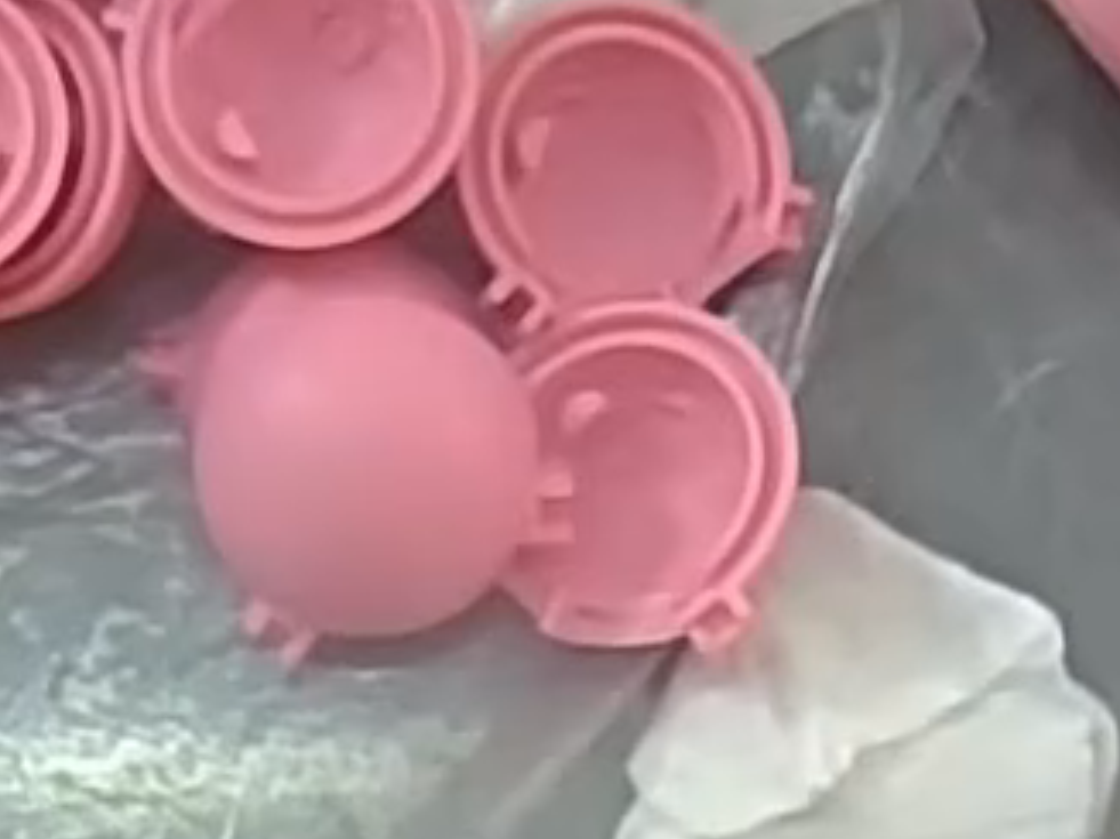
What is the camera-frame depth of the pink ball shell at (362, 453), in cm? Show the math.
Edge pixels: (367, 249), (367, 642)
Actual size across the view ≈ 3.4 cm
Size in the image = 642 − 249 = 393 px
Focal length ≈ 2340 px
Depth = focal length × actual size ÷ size in the image = 2340 × 3.4 ÷ 393 = 20.2 cm
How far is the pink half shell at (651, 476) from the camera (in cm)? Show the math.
Edge pixels: (651, 302), (651, 649)
Actual size across the view ≈ 3.0 cm
Size in the image = 649 − 302 = 347 px
Depth = focal length × actual size ÷ size in the image = 2340 × 3.0 ÷ 347 = 20.2 cm
